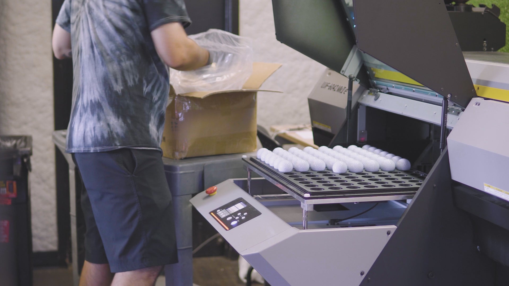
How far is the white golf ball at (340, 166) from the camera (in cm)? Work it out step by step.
Endpoints: (332, 166), (347, 166)
Actual span ≈ 4.5 cm
Span in the image = 347 - 332 = 15 px
Focal length ≈ 1140 px
Depth = focal length × actual span / span in the image = 1140 × 4.5 / 15 = 342.0 cm
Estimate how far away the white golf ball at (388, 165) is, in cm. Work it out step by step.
Endpoints: (379, 164), (395, 164)
Actual span ≈ 4.8 cm
Span in the image = 395 - 379 = 16 px
Depth = focal length × actual span / span in the image = 1140 × 4.8 / 16 = 342.0 cm
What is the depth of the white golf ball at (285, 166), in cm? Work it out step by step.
Endpoints: (275, 168), (293, 168)
Actual span ≈ 5.3 cm
Span in the image = 293 - 275 = 18 px
Depth = focal length × actual span / span in the image = 1140 × 5.3 / 18 = 335.7 cm
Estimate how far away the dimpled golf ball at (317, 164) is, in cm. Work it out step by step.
Endpoints: (309, 163), (325, 163)
Actual span ≈ 4.9 cm
Span in the image = 325 - 309 = 16 px
Depth = focal length × actual span / span in the image = 1140 × 4.9 / 16 = 349.1 cm
